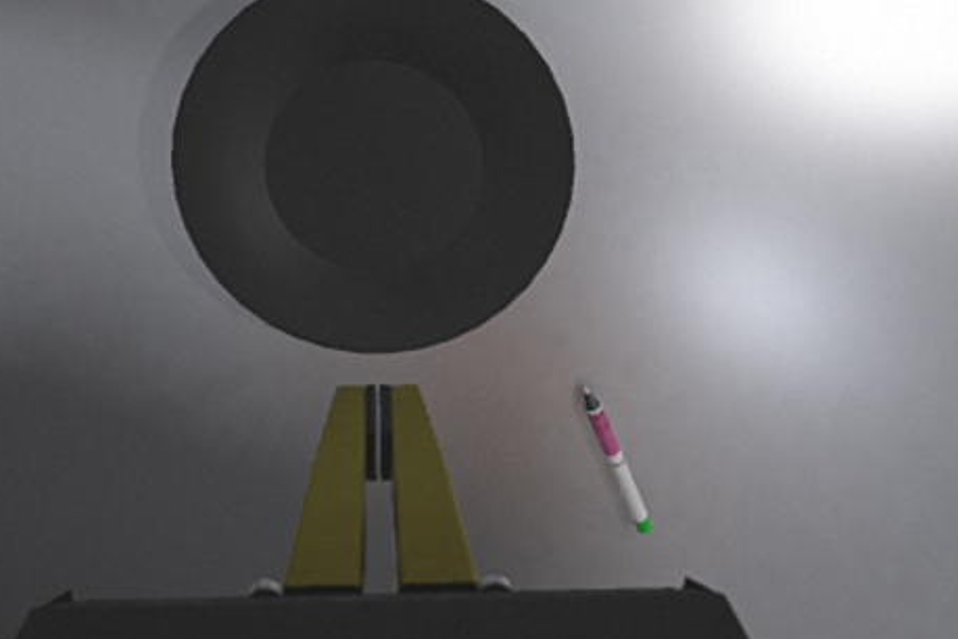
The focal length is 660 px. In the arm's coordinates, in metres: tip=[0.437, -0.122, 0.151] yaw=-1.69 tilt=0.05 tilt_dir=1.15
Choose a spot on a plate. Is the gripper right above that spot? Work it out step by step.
Plate: at (372, 159)
Where the gripper would land: (391, 171)
Error right in the picture ≈ -0.010 m
Error up in the picture ≈ 0.006 m
Picture right, in the arm's axes = (cos(yaw), sin(yaw)) = (cos(-1.69), sin(-1.69)) = (-0.119, -0.993)
Picture up, in the arm's axes = (-sin(yaw), cos(yaw)) = (0.993, -0.119)
Move = error right × picture right + error up × picture up = -0.010 × (-0.119, -0.993) + 0.006 × (0.993, -0.119) = (0.007, 0.009) m
Goal = tip + move = (0.437, -0.122) + (0.007, 0.009) = (0.444, -0.113) m
Length of the move = √(0.007² + 0.009²) = 0.011 m
Lined up (within 0.02 m)? 0.011 < 0.02, so yes
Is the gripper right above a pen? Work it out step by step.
Pen: at (616, 462)
Where the gripper would land: (391, 171)
Error right in the picture ≈ 0.135 m
Error up in the picture ≈ -0.179 m
Picture right, in the arm's axes = (cos(yaw), sin(yaw)) = (cos(-1.69), sin(-1.69)) = (-0.119, -0.993)
Picture up, in the arm's axes = (-sin(yaw), cos(yaw)) = (0.993, -0.119)
Move = error right × picture right + error up × picture up = 0.135 × (-0.119, -0.993) + (-0.179) × (0.993, -0.119) = (-0.194, -0.113) m
Goal = tip + move = (0.437, -0.122) + (-0.194, -0.113) = (0.243, -0.235) m
Length of the move = √((-0.194)² + (-0.113)²) = 0.225 m
Lined up (within 0.02 m)? 0.225 ≥ 0.02, so no
